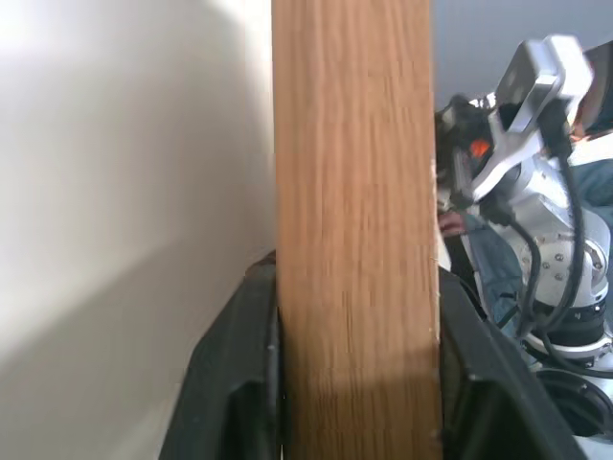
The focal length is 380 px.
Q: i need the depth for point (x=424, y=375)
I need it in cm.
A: About 6.4 centimeters from the camera.
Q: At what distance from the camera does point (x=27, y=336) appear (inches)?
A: Roughly 3.3 inches.
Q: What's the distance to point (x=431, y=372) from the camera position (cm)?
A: Approximately 6.4 centimeters.
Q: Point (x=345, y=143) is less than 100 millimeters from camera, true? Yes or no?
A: Yes.
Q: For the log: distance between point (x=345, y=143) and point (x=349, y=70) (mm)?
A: Just about 13 millimeters.
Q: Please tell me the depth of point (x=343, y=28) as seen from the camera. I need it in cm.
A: I'd say 6.6 centimeters.
